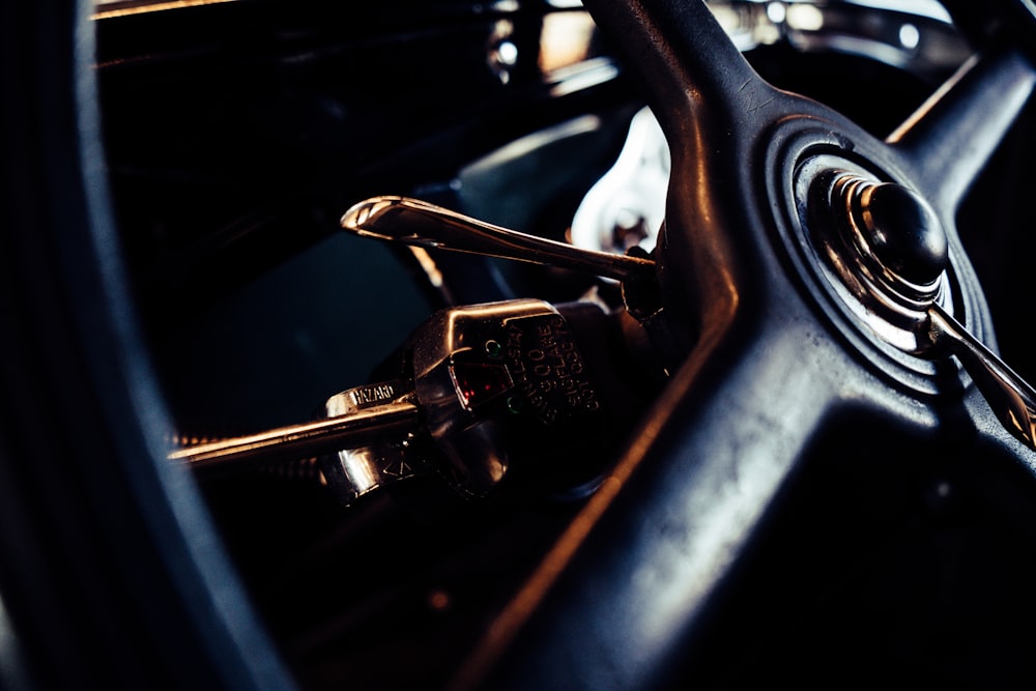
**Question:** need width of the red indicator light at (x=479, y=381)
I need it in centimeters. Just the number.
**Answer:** 1.8

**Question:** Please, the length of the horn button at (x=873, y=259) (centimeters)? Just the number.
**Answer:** 9.0

